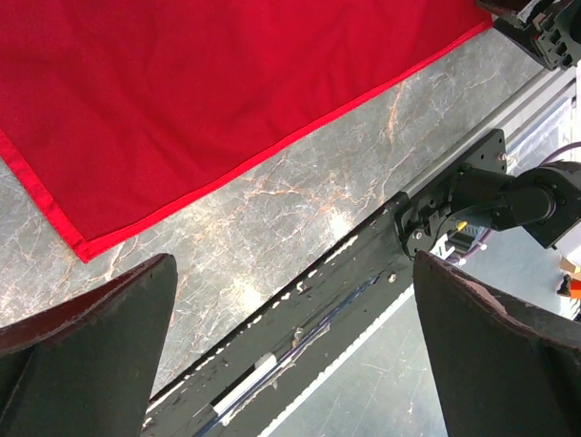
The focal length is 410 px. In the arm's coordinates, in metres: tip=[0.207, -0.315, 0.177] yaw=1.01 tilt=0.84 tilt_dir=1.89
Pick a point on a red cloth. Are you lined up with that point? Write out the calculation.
Red cloth: at (135, 84)
Where the gripper would land, going straight down: (152, 185)
Error right in the image ≈ -0.005 m
Error up in the image ≈ 0.066 m
Image right, in the arm's axes = (cos(yaw), sin(yaw)) = (cos(1.01), sin(1.01)) = (0.532, 0.847)
Image up, in the arm's axes = (-sin(yaw), cos(yaw)) = (-0.847, 0.532)
Move = error right × image right + error up × image up = -0.005 × (0.532, 0.847) + 0.066 × (-0.847, 0.532) = (-0.059, 0.031) m
New position = tip + move = (0.207, -0.315) + (-0.059, 0.031) = (0.148, -0.284) m
Length of the move = √((-0.059)² + 0.031²) = 0.067 m
Lined up (within 0.02 m)? 0.067 ≥ 0.02, so no
